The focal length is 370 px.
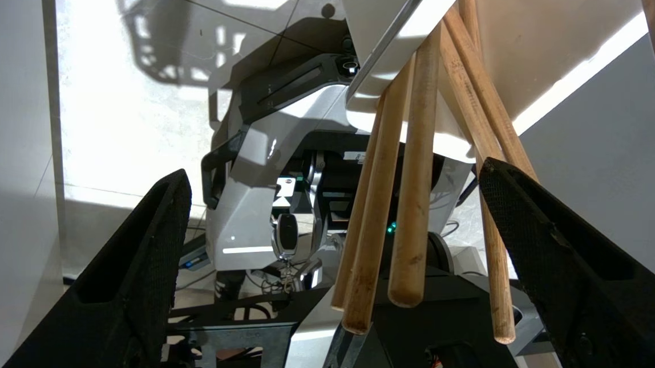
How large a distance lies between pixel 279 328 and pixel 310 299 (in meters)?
0.051

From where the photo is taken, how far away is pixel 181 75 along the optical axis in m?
0.734

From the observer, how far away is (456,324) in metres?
0.444

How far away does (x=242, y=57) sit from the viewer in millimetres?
726

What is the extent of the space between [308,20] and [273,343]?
56.5 cm

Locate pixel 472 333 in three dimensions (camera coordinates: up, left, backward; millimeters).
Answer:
(-179, -173, -440)

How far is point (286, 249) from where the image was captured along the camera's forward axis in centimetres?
46.3

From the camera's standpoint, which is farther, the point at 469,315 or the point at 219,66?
the point at 219,66

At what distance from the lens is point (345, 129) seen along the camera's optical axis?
58.6cm

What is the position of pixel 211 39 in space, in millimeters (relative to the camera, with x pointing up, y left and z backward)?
(272, 219, -691)

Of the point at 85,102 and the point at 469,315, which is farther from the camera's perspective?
the point at 85,102

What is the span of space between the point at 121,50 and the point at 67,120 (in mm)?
227

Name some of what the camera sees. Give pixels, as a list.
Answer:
- cup (387, 45)

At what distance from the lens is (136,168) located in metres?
0.914

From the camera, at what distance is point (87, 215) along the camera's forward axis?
3.354 ft

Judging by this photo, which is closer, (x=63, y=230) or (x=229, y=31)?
(x=229, y=31)

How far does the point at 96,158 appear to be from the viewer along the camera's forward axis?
86.6cm

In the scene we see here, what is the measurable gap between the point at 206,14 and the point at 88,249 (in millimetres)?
906
